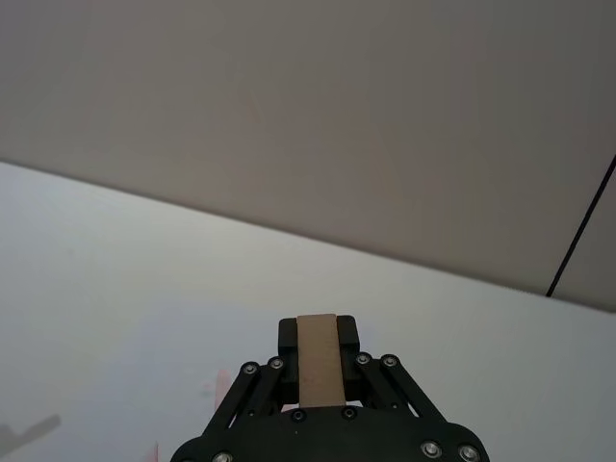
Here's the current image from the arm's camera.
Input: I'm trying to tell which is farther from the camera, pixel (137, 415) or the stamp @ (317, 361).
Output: The more distant is pixel (137, 415).
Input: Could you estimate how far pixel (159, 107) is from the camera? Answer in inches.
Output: Approximately 18.1 in.
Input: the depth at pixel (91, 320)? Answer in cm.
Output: It's about 34.9 cm away.
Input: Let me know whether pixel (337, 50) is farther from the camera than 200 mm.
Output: Yes
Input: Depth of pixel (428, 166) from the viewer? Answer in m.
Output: Its depth is about 0.388 m.
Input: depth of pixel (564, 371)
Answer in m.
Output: Close to 0.333 m.
